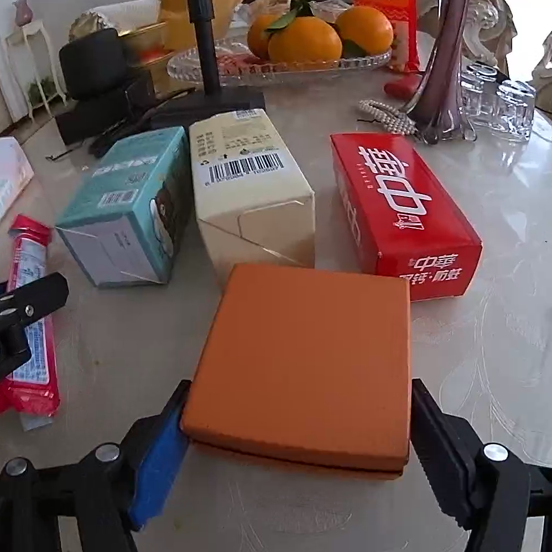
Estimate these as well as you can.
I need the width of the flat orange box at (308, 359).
6.5cm.
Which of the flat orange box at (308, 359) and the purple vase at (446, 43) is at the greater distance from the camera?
The purple vase.
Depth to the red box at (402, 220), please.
12.9cm.
